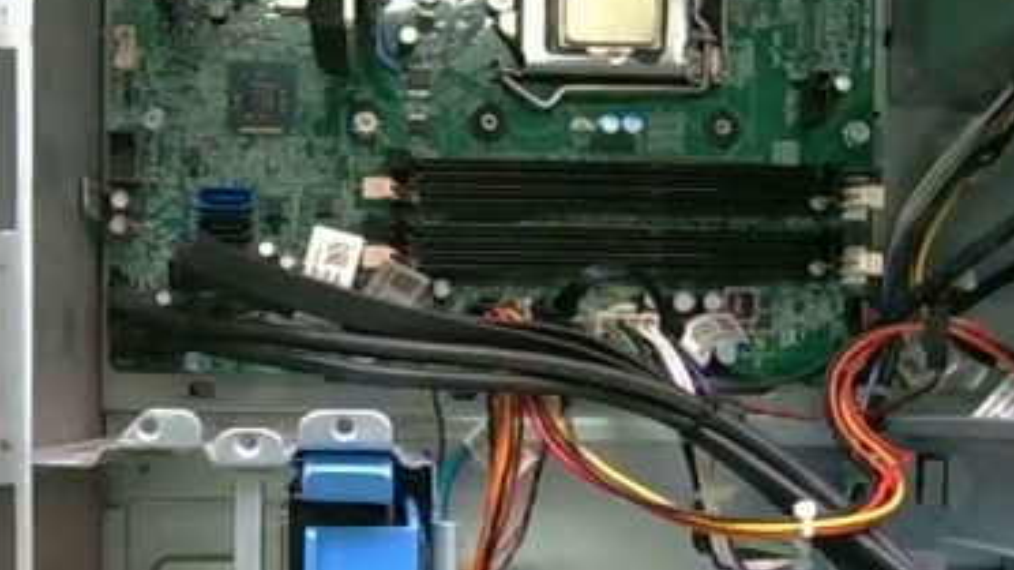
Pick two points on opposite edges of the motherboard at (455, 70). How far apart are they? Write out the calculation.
Actual size ≈ 24.4 cm
Endpoints: (110, 70), (873, 70)
Size in the image = 873 - 110 = 763 px
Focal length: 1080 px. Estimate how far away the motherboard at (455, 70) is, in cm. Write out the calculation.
Depth = focal length × actual size / size in the image = 1080 × 24.4 / 763 = 34.5 cm
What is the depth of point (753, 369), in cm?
34.7
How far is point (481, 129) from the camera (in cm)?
34.1
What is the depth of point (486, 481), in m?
0.294
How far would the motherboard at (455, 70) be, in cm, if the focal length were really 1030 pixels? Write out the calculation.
Depth = focal length × actual size / size in the image = 1030 × 24.4 / 763 = 32.9 cm
